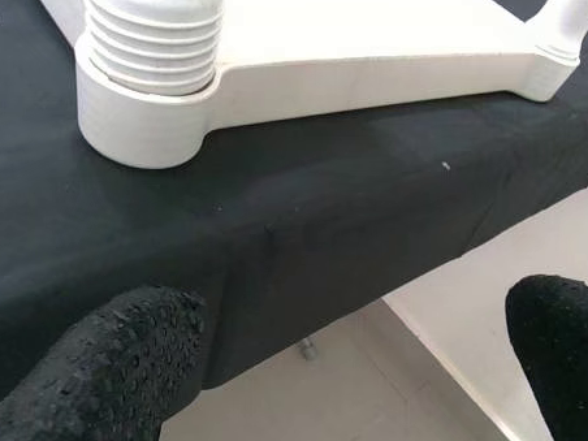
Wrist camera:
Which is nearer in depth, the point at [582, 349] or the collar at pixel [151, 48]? The point at [582, 349]
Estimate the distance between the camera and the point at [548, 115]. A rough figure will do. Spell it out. Eighteen inches
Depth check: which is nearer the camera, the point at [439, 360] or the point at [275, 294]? The point at [275, 294]
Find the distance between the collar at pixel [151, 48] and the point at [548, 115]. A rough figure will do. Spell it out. Fifteen inches
